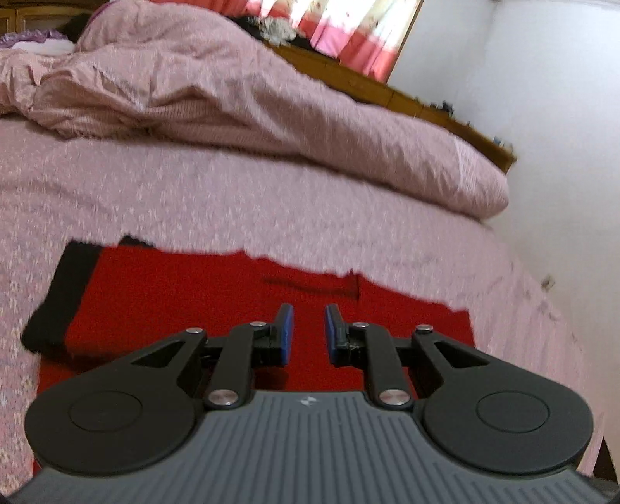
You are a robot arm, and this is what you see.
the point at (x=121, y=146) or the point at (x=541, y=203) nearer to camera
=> point at (x=121, y=146)
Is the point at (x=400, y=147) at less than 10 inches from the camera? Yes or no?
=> no
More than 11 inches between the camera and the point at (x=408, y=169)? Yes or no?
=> yes
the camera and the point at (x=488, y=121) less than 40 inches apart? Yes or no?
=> no
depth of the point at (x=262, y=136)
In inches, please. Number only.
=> 21.8
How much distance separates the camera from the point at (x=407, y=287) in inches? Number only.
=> 15.4
